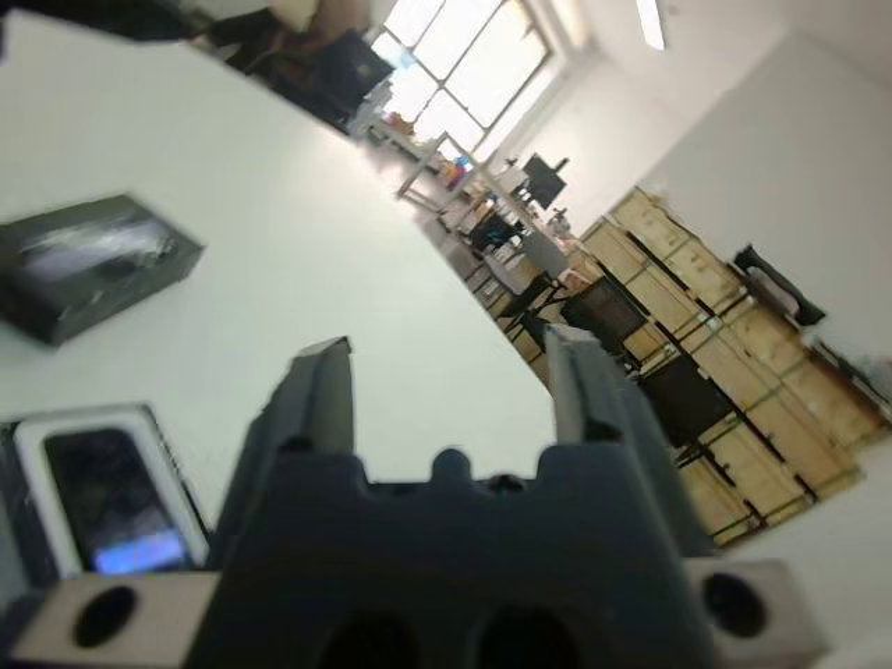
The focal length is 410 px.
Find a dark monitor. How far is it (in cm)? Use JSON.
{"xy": [689, 404], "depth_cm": 254.4}
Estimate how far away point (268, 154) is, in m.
0.521
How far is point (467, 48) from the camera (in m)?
4.433
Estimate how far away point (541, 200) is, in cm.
453.8
